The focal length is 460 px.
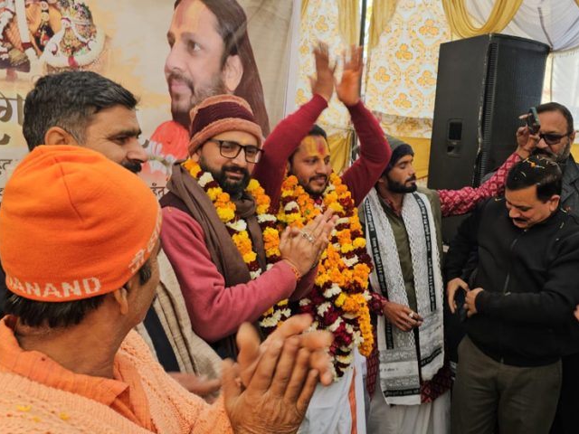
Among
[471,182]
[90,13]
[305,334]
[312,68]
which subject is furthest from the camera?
[312,68]

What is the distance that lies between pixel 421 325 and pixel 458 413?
52 centimetres

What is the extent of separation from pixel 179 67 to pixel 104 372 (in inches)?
96.3

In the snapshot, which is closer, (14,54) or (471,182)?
(14,54)

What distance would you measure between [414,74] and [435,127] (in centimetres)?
226

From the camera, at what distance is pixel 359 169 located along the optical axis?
8.58 ft

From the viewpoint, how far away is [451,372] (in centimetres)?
311

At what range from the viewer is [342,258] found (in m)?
2.42

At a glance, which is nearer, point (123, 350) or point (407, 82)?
point (123, 350)

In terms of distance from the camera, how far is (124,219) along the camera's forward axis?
2.55 feet

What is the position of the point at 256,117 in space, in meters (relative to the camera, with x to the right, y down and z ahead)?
(-0.24, -0.74, 3.44)

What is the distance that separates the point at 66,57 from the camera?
8.15 feet

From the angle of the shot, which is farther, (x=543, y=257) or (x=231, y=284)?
(x=543, y=257)

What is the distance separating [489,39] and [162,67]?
9.34 feet

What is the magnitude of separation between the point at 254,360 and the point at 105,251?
0.33 metres

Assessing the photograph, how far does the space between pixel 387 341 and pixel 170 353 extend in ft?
5.44

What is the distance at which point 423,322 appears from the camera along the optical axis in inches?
107

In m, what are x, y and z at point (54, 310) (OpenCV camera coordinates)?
(-0.38, 0.15, 0.76)

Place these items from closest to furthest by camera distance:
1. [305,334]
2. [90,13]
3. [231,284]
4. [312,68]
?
[305,334] → [231,284] → [90,13] → [312,68]

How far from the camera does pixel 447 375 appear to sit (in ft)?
9.61

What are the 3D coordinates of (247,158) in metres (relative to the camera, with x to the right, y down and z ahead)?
(-0.18, -0.24, 1.94)

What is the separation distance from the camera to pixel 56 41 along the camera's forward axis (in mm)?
2446

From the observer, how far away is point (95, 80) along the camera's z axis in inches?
58.2
